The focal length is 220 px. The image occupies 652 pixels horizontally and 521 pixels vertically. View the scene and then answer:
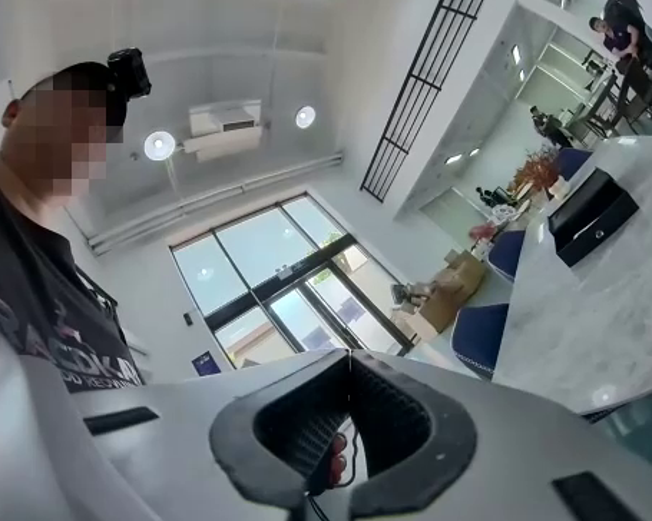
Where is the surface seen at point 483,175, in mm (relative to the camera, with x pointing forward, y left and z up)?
(5082, -4581, 2466)

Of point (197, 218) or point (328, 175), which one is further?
point (328, 175)

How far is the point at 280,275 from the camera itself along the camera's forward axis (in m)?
4.082

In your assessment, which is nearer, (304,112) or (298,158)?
(304,112)

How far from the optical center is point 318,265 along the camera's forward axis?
434.0cm

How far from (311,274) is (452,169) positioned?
4.783 metres

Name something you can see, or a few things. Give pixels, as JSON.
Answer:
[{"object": "box", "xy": [593, 216]}]

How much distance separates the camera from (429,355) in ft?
9.735

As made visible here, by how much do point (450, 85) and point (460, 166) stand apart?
3.252 metres

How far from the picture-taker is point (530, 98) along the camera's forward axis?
310.9cm

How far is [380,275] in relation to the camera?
177.78 inches

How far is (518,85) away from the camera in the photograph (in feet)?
10.225

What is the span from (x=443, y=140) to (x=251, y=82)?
4025 millimetres

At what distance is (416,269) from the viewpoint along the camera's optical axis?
4.426 meters

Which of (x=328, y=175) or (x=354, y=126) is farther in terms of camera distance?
(x=328, y=175)

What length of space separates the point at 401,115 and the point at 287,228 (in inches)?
136.49

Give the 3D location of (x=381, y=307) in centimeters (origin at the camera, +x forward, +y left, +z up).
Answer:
(411.1, -108.0, -92.3)

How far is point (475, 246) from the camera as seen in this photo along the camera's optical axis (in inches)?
187.07
